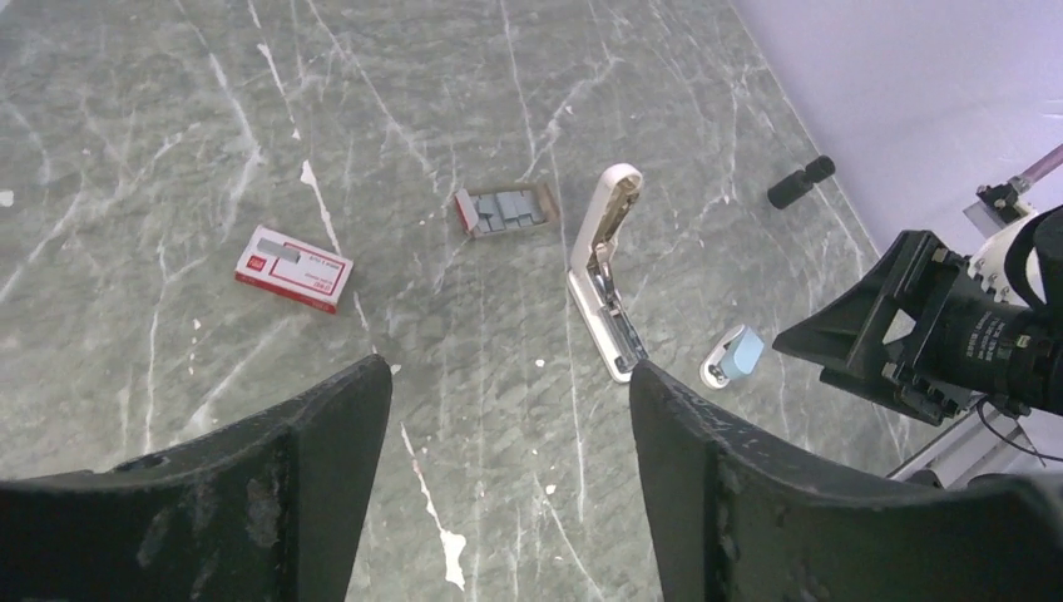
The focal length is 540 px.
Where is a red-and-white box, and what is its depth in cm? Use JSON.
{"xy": [286, 266], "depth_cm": 36.5}
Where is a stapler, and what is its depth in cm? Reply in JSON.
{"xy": [592, 287], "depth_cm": 44.0}
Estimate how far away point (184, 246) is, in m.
0.36
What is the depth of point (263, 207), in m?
0.39
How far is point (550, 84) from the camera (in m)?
0.54
